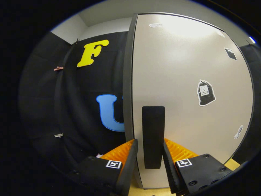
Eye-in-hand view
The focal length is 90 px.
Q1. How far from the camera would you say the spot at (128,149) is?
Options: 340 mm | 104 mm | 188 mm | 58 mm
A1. 104 mm

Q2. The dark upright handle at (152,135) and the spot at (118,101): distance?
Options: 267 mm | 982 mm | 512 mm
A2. 512 mm

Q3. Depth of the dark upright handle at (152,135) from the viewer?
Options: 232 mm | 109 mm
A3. 109 mm

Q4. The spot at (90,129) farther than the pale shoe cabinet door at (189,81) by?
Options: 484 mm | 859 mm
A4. 484 mm

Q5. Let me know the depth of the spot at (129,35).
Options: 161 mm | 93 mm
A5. 161 mm

